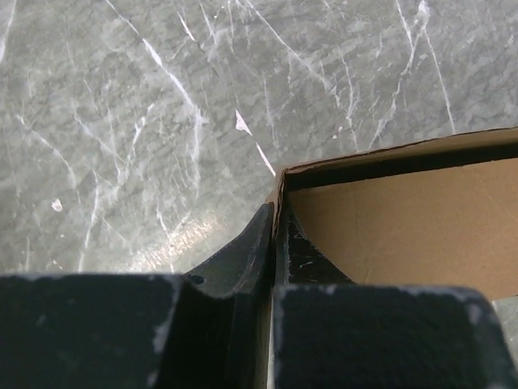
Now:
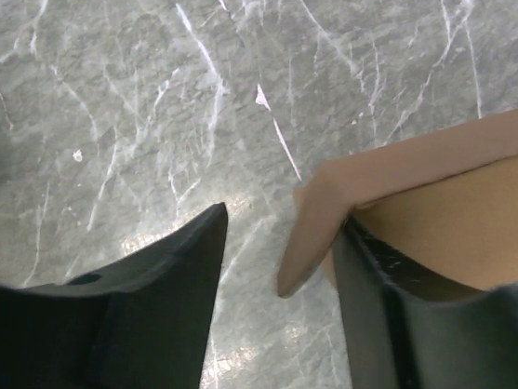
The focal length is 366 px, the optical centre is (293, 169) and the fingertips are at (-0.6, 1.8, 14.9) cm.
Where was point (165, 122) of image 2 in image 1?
[146, 159]
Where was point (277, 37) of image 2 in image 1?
[249, 62]
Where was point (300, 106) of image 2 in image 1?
[281, 127]
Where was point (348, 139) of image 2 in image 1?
[331, 153]
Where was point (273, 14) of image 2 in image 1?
[242, 40]
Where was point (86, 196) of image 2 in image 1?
[72, 246]
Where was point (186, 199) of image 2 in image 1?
[178, 235]
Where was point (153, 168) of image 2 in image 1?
[140, 208]
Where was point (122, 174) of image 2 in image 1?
[107, 218]
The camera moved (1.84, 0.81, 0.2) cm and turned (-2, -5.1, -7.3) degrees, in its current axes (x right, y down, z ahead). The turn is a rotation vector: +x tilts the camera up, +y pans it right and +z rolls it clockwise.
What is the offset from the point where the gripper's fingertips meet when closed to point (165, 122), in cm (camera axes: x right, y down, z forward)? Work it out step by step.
In image 1: (146, 159)
Lens distortion: small
With the camera's turn undone = (146, 159) rotated by (2, 5.1, 7.3) degrees = (185, 131)
Shift in x = 185 - 165 = 20 px
Pixels from centre = 185 - 293 = -108 px
Depth = (focal length × move right - pixels from centre × move ahead) / shift = (366 × 1.84 - (-108) × 0.2) / 20 = (673.44 - (-21.6)) / 20 = 695.04 / 20 = 34.8 cm
Right of the camera = (x - centre x) × depth / focal length = (165 - 293) × 34.8 / 366 = -12.2 cm
Down from the camera = (y - centre y) × depth / focal length = (122 - 169) × 34.8 / 366 = -4.5 cm
Offset = (right, down, depth) - fingertips = (-12.2, -4.5, 34.8) - (-0.6, 1.8, 14.9) = (-11.6, -6.3, 19.9) cm
Between the fingers? no
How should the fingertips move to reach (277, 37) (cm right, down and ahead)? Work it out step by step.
In image 1: (249, 62)
Lens distortion: small
With the camera's turn undone = (249, 62) rotated by (2, 5.1, 7.3) degrees = (296, 46)
Shift in x = 296 - 277 = 19 px
Pixels from centre = 296 - 293 = 3 px
Depth = (focal length × move right - pixels from centre × move ahead) / shift = (366 × 1.84 - 3 × 0.2) / 19 = (673.44 - 0.6) / 19 = 672.84 / 19 = 35.4 cm
Right of the camera = (x - centre x) × depth / focal length = (277 - 293) × 35.4 / 366 = -1.5 cm
Down from the camera = (y - centre y) × depth / focal length = (37 - 169) × 35.4 / 366 = -12.8 cm
Offset = (right, down, depth) - fingertips = (-1.5, -12.8, 35.4) - (-0.6, 1.8, 14.9) = (-0.9, -14.6, 20.5) cm
Between the fingers? no
